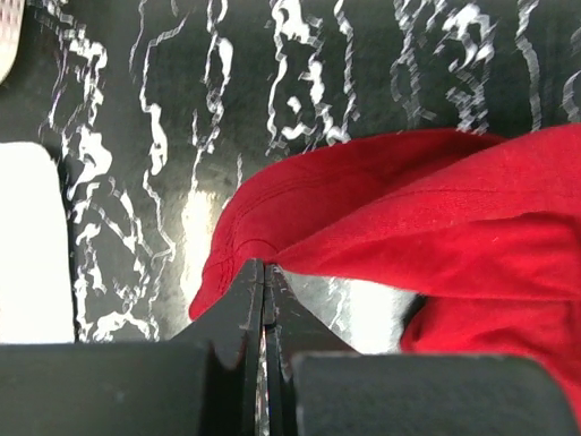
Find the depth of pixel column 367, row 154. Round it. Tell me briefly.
Roughly 32 cm.
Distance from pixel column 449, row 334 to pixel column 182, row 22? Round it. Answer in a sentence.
It comes to 31 cm.
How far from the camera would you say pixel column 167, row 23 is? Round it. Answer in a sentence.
It's 33 cm away.
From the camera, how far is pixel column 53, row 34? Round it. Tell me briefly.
Somewhere near 33 cm.
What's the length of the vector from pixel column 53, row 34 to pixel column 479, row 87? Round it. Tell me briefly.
33 cm or so.
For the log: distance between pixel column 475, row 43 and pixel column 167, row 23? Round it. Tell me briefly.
23 cm
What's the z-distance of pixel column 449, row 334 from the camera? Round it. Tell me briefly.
33 cm or so.
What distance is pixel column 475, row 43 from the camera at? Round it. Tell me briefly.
33 cm or so.
